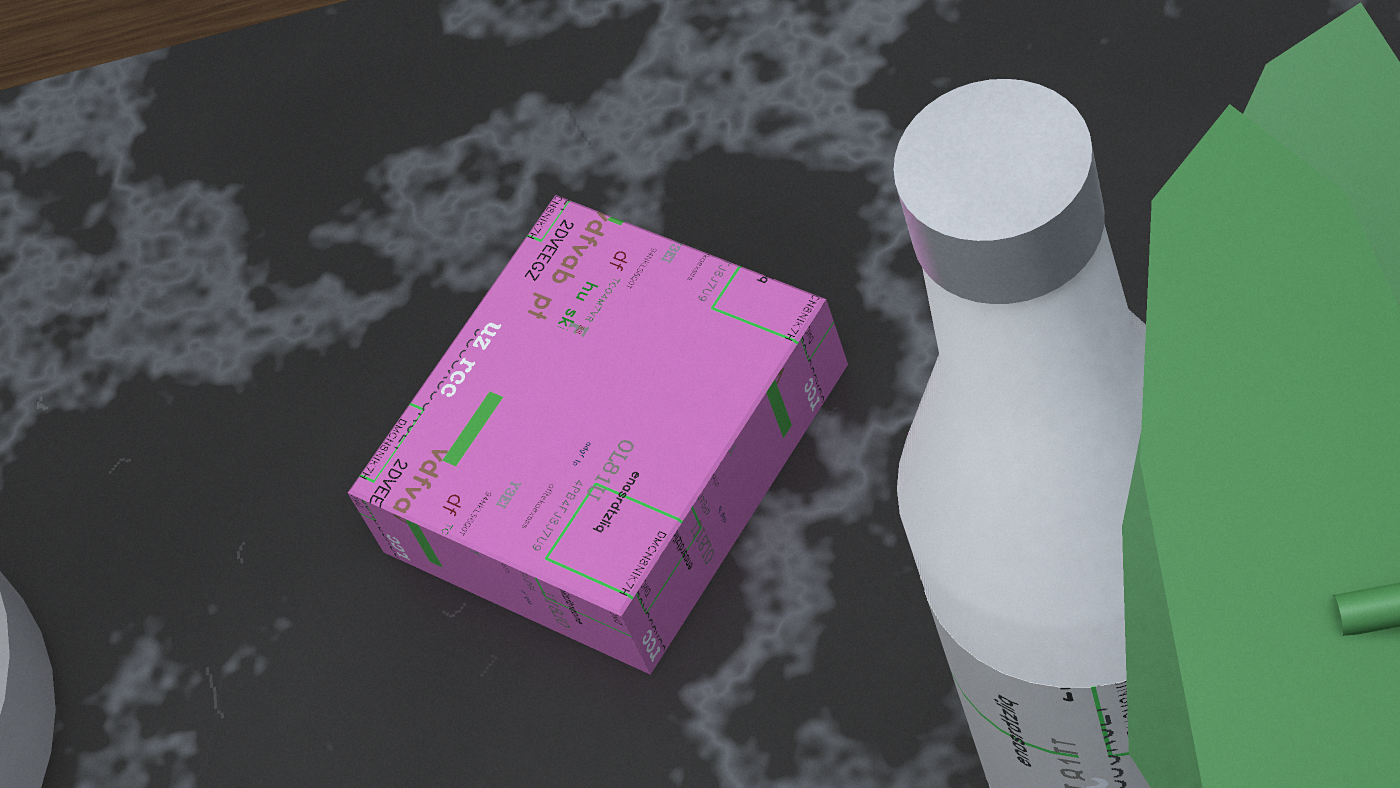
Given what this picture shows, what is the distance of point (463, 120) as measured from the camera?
81.1 centimetres

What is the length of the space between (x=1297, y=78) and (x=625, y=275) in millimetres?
355

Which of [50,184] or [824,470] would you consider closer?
[824,470]

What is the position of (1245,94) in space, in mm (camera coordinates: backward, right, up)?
(-763, 130, 71)

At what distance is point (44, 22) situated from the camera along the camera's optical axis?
214.5cm

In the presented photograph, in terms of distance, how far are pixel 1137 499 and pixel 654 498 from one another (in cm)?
32.1

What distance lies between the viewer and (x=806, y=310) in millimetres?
721

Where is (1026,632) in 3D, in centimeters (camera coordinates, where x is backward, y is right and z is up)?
(-54.7, 5.6, -4.1)

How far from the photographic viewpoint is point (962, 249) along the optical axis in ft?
1.564

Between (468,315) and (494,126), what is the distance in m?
0.057

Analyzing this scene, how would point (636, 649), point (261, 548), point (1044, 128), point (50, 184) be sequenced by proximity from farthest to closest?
1. point (50, 184)
2. point (261, 548)
3. point (636, 649)
4. point (1044, 128)

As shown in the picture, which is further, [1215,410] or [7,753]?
[7,753]

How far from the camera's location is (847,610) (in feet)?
2.334

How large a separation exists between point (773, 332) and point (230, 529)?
142mm

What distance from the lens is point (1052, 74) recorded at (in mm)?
779

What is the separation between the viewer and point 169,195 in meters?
0.819

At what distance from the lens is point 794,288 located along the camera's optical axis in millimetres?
725

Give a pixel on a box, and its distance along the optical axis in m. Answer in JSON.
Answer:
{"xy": [602, 430], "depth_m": 0.716}
